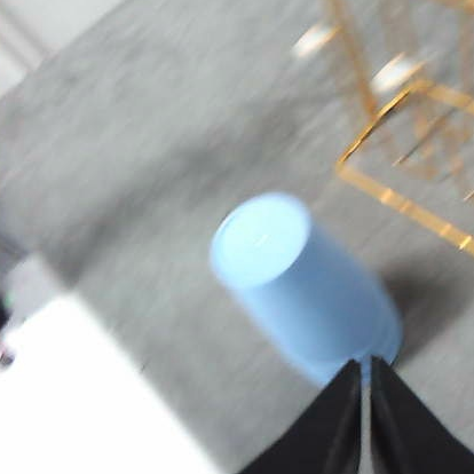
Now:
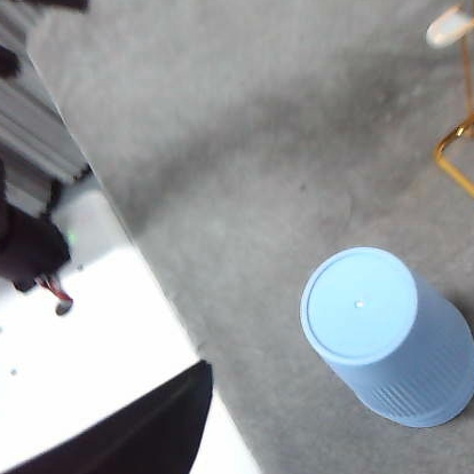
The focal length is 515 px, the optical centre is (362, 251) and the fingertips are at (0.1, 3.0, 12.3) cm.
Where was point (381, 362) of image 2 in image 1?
[287, 276]
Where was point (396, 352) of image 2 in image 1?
[297, 266]
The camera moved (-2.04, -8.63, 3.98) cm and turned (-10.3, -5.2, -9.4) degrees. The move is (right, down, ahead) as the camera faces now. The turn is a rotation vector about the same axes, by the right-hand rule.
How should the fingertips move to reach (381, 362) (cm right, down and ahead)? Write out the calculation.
Same point in image 1: (287, 276)
Lens distortion: small
With the camera's turn undone = (287, 276) rotated by (10.3, 5.2, 9.4) degrees = (338, 175)
Disparity in y = 175 − 362 = -187 px
Pixels from centre = 175 − 251 = -76 px
Depth = (focal length × move down − pixels from centre × move ahead) ÷ disparity = (515 × (-8.63) − (-76) × 3.98) ÷ (-187) = (-4444.45 − (-302.48)) ÷ (-187) = -4141.97 ÷ (-187) = 22.1 cm
Right of the camera = (x − centre x) × depth ÷ focal length = (381 − 362) × 22.1 ÷ 515 = 0.8 cm
Down from the camera = (y − centre y) × depth ÷ focal length = (362 − 251) × 22.1 ÷ 515 = 4.8 cm
Offset = (right, down, depth) − fingertips = (0.8, 4.8, 22.1) − (0.1, 3.0, 12.3) = (0.7, 1.8, 9.8) cm
Would the fingertips close on that exact spot? no
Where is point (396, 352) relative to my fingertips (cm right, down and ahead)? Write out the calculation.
Same point in image 1: (297, 266)
Lens distortion: small
With the camera's turn undone = (297, 266) rotated by (10.3, 5.2, 9.4) degrees = (350, 166)
Disparity in y = 166 − 352 = -186 px
Pixels from centre = 166 − 251 = -85 px
Depth = (focal length × move down − pixels from centre × move ahead) ÷ disparity = (515 × (-8.63) − (-85) × 3.98) ÷ (-186) = (-4444.45 − (-338.3)) ÷ (-186) = -4106.15 ÷ (-186) = 22.1 cm
Right of the camera = (x − centre x) × depth ÷ focal length = (396 − 362) × 22.1 ÷ 515 = 1.5 cm
Down from the camera = (y − centre y) × depth ÷ focal length = (352 − 251) × 22.1 ÷ 515 = 4.3 cm
Offset = (right, down, depth) − fingertips = (1.5, 4.3, 22.1) − (0.1, 3.0, 12.3) = (1.4, 1.3, 9.8) cm
Would the fingertips close on that exact spot? no
